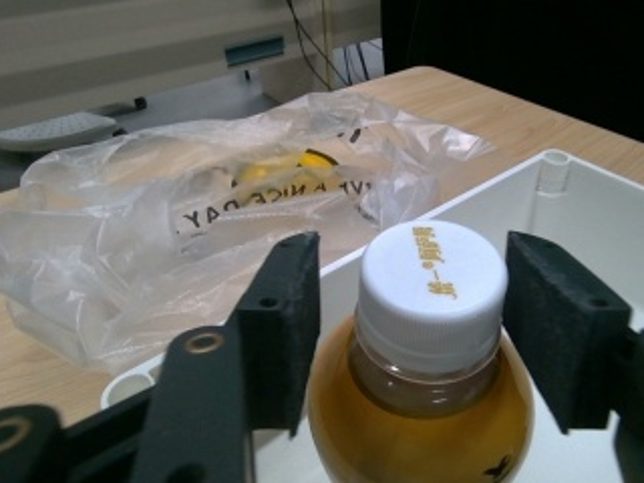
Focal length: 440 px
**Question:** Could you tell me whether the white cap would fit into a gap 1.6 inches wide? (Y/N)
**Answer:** Y

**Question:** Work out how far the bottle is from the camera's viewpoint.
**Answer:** about 3.2 inches

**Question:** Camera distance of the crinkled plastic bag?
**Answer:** about 10.3 inches

